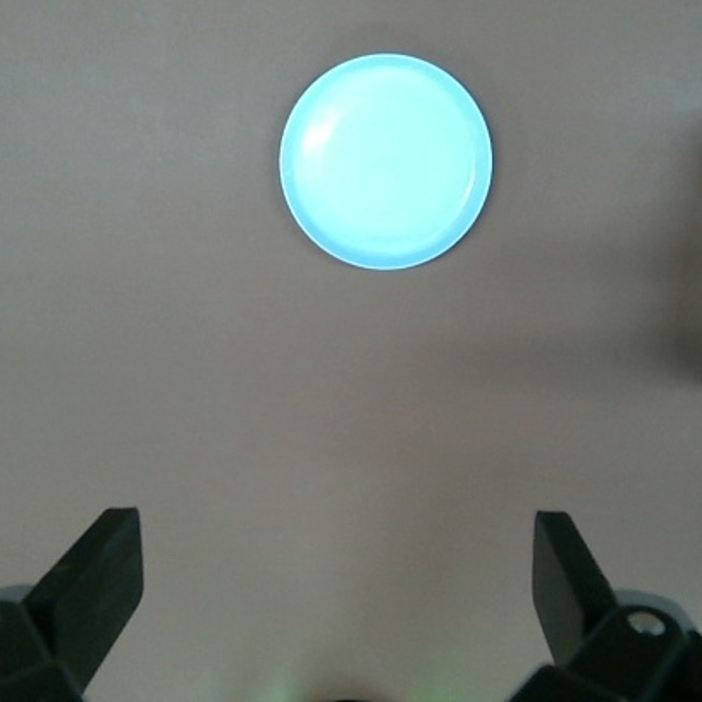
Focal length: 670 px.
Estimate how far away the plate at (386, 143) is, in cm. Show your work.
Real size ≈ 18.5 cm
Opposite edges: (386, 54), (386, 269)
Apparent size = 269 − 54 = 215 px
Depth = focal length × real size ÷ apparent size = 670 × 18.5 ÷ 215 = 57.7 cm
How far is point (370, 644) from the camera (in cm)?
68.9
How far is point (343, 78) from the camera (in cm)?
57.4
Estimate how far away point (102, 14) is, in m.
0.580
